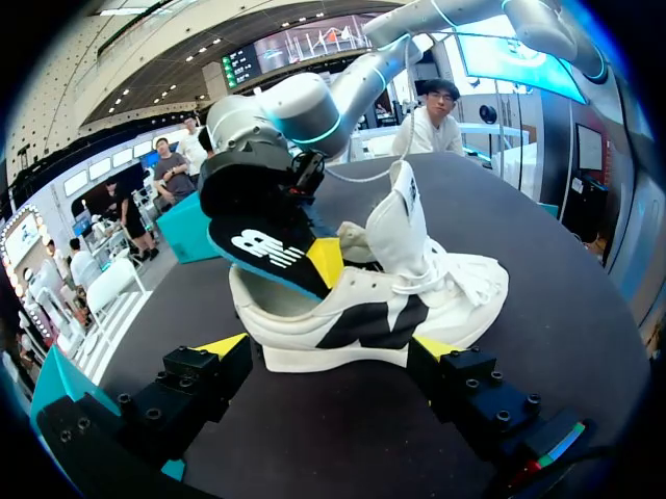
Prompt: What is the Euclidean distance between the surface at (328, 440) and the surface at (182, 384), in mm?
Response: approximately 159 millimeters

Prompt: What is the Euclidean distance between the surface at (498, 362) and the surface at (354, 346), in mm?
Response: approximately 154 millimeters

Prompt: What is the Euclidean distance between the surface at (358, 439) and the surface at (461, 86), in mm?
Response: approximately 5158 millimeters

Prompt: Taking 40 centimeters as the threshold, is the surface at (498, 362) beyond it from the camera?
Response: nope

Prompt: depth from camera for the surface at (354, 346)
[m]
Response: approximately 0.175 meters

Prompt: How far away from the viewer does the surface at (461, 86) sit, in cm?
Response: approximately 284.5 centimeters

